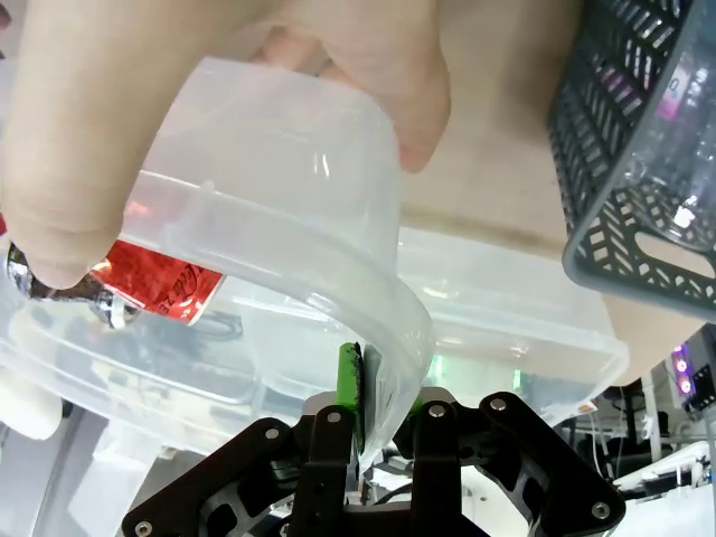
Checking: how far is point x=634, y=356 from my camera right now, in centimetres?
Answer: 44.0 centimetres
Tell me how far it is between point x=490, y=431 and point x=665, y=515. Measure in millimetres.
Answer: 1658 millimetres
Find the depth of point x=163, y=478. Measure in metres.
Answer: 0.790 metres
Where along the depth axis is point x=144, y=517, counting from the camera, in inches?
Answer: 2.8 inches
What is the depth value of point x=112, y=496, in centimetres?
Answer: 84.0 centimetres
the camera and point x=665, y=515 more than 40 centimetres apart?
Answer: yes
